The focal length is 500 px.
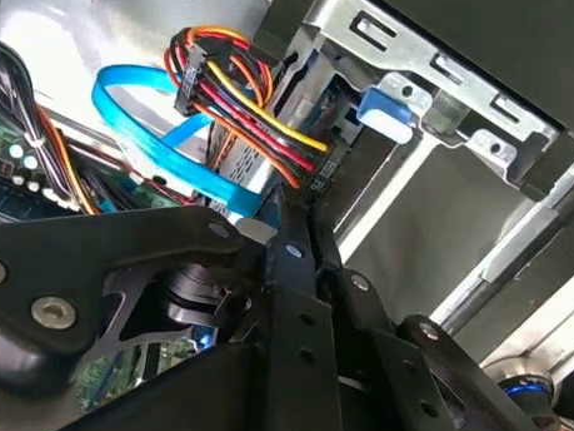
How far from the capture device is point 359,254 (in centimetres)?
29.4

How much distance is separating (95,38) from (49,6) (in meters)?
0.03

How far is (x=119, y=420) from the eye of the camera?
0.06 m

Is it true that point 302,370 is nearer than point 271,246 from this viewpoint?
Yes

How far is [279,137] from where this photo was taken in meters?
0.15

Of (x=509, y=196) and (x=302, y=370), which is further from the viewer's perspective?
(x=509, y=196)

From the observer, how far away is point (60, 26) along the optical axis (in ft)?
0.90

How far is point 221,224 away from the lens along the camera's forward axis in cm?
11.5

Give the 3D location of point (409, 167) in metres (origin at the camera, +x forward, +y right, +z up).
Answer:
(0.164, 0.039, 0.015)

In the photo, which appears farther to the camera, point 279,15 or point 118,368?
point 118,368

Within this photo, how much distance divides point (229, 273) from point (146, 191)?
170 millimetres

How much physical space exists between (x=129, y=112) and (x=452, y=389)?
0.833 ft

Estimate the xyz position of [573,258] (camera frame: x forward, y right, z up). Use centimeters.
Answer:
(16.4, 9.3, -1.4)

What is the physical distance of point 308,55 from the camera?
0.19 meters

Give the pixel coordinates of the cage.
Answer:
(449, 98)

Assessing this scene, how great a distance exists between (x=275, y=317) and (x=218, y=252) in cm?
2.5

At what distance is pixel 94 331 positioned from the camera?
70 mm

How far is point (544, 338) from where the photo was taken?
1.430 feet
